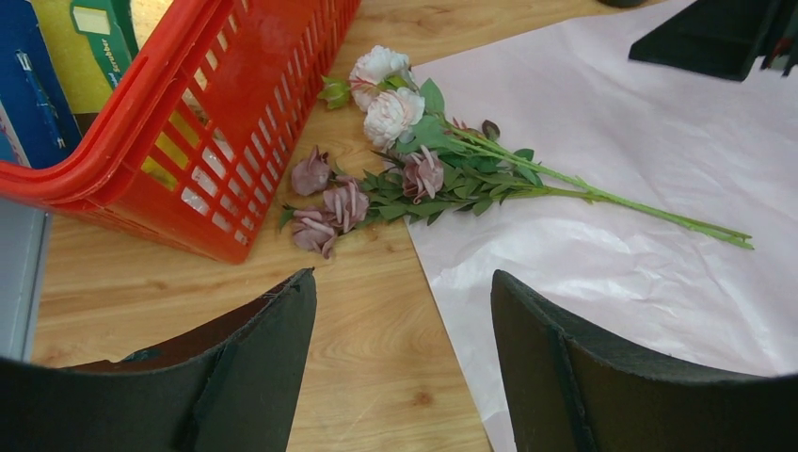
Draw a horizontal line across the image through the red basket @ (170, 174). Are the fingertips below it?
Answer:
Yes.
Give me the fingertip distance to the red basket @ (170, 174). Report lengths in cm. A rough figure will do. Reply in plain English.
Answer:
The gap from the gripper tips to the red basket @ (170, 174) is around 17 cm.
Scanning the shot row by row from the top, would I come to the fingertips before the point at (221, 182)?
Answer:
No.
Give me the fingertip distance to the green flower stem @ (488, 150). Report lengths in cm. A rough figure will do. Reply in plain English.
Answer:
The gap from the gripper tips to the green flower stem @ (488, 150) is around 30 cm.
